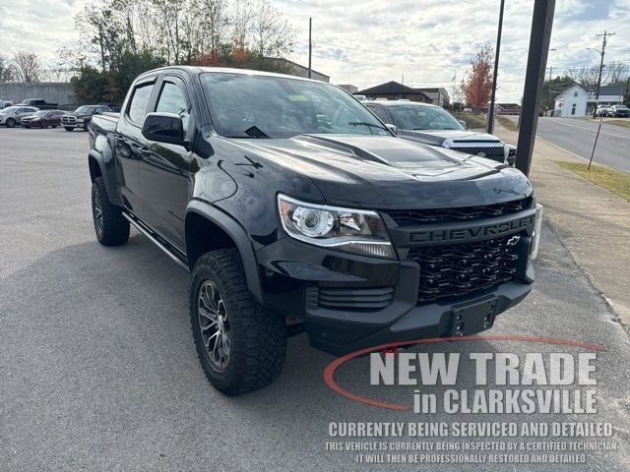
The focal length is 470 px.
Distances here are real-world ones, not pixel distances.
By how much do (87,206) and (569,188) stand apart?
1008 cm

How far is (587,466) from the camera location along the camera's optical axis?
92.9 inches

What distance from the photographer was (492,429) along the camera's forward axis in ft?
8.64

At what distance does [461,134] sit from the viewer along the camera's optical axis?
28.2 feet

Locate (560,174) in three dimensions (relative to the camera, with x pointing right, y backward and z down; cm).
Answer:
(685, -1323, -172)

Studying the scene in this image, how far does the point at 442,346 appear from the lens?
3.44m

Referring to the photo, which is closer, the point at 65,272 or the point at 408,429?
the point at 408,429

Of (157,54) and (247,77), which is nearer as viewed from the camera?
(247,77)

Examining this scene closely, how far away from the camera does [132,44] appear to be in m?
43.3

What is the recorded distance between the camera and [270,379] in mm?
2615

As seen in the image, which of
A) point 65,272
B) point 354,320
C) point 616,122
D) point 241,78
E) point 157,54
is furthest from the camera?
point 616,122

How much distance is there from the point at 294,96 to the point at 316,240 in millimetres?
1858

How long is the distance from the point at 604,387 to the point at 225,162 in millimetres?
2762

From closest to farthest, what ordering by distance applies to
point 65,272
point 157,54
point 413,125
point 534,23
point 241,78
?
point 241,78 < point 65,272 < point 534,23 < point 413,125 < point 157,54

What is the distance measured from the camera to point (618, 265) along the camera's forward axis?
545 cm

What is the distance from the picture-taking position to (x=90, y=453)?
7.57ft

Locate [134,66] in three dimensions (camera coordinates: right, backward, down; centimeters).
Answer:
(-1610, -4228, -1514)

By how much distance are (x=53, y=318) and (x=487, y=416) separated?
325 cm

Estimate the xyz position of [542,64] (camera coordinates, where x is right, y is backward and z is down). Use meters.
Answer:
(3.25, -6.76, -2.45)

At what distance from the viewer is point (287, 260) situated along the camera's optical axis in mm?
2230

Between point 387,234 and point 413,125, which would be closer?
point 387,234

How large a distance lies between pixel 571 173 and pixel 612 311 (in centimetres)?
1073

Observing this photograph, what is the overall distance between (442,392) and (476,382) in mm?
273
